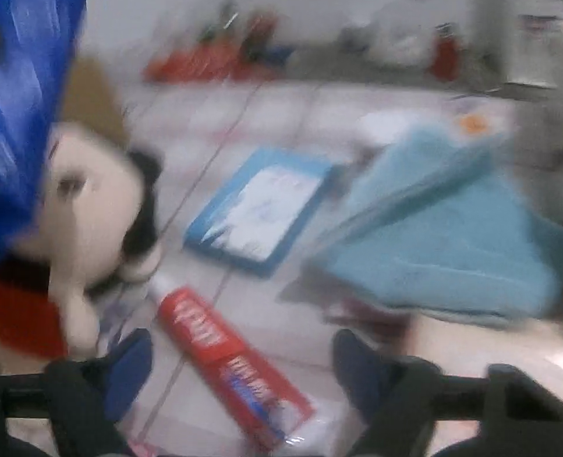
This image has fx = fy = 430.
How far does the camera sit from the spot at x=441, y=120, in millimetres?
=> 399 mm
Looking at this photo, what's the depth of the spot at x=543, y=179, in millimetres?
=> 334 mm
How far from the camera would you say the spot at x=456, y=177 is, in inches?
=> 11.5 in
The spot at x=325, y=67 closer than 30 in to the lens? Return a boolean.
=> false
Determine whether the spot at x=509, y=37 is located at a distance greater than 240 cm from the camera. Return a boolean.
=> false
